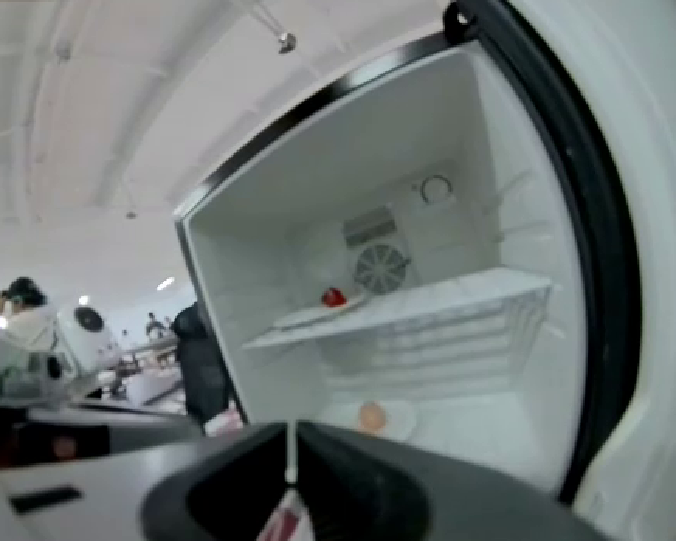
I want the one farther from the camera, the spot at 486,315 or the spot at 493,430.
spot at 486,315
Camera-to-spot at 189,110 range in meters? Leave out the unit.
2.20
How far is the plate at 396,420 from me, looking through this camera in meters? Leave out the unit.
0.35
